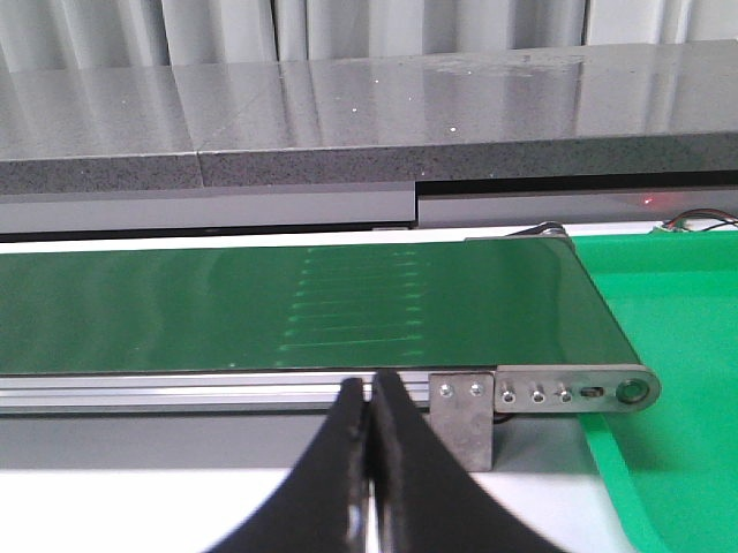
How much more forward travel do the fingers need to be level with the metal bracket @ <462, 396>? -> Approx. 15.9 cm.
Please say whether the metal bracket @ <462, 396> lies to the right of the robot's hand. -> Yes.
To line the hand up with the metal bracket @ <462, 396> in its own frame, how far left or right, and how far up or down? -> Right: 4.7 cm, down: 10.1 cm.
